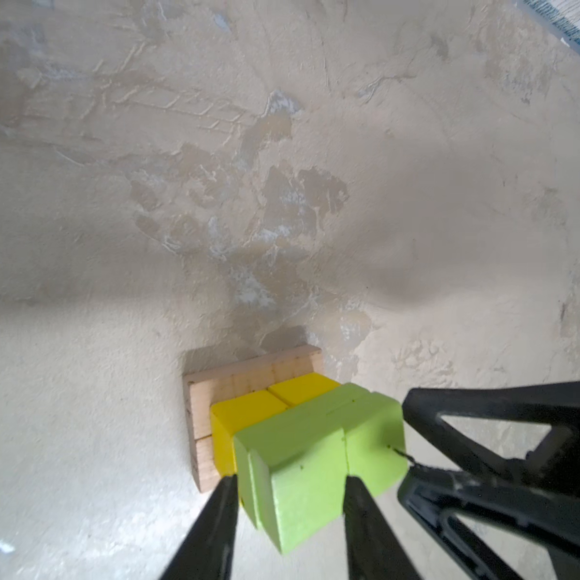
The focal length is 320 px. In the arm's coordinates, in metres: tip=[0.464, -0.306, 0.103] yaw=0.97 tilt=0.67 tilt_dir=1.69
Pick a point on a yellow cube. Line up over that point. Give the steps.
Yellow cube: pixel (247, 409)
Where the gripper would land: (267, 445)
Error right in the picture ≈ 0.011 m, after correcting for the viewing angle (in raw pixels, the point is left of the landing spot)
Error up in the picture ≈ -0.005 m, after correcting for the viewing angle (in raw pixels, the point is above the landing spot)
Picture right, in the arm's axes = (cos(yaw), sin(yaw)) = (cos(0.97), sin(0.97)) = (0.565, 0.825)
Picture up, in the arm's axes = (-sin(yaw), cos(yaw)) = (-0.825, 0.565)
Move = error right · picture right + error up · picture up = 0.011 · (0.565, 0.825) + (-0.005) · (-0.825, 0.565) = (0.010, 0.006) m
New position = tip + move = (0.464, -0.306) + (0.010, 0.006) = (0.474, -0.300) m
Length of the move = √(0.010² + 0.006²) = 0.012 m
Lined up before the move (within 0.02 m)? 0.012 < 0.02, so yes
